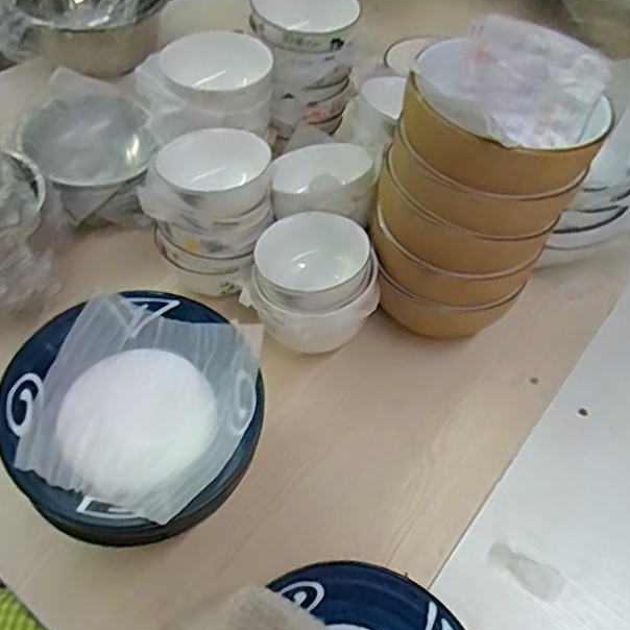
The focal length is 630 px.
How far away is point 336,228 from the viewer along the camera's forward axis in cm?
64.6

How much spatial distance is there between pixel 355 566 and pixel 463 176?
0.31 meters

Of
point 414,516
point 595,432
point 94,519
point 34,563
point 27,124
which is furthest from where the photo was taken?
point 27,124

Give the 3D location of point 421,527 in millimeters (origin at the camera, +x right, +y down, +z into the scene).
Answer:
(96, 190, 561)

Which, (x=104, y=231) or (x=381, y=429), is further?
(x=104, y=231)

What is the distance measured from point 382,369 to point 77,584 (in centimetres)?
34.8

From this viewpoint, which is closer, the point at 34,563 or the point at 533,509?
the point at 34,563

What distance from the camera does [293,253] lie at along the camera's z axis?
64.1 centimetres

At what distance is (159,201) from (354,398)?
276 millimetres

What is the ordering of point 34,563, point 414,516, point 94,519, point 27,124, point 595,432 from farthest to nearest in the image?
1. point 27,124
2. point 595,432
3. point 414,516
4. point 34,563
5. point 94,519

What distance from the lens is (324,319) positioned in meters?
0.59

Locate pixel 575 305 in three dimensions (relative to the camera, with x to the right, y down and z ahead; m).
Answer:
(0.309, -0.012, 0.748)

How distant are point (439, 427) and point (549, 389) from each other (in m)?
0.14

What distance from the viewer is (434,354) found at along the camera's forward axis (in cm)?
68.7

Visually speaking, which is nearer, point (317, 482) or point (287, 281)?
point (317, 482)

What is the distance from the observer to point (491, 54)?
58.6 centimetres

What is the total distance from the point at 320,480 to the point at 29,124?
540mm

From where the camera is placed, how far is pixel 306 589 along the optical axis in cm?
46.4

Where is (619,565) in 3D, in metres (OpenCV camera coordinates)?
(0.264, 0.218, 0.546)

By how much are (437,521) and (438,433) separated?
0.294 feet

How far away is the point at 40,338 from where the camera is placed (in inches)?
19.61

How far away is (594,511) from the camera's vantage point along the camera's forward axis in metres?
0.58

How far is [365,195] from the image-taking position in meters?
0.66
